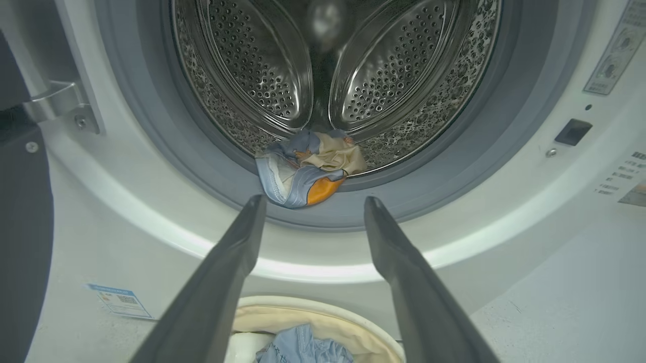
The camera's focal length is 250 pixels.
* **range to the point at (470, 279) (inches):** 13
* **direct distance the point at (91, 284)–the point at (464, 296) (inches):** 22
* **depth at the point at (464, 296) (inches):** 14
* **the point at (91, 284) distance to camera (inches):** 14
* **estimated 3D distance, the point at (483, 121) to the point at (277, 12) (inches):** 16
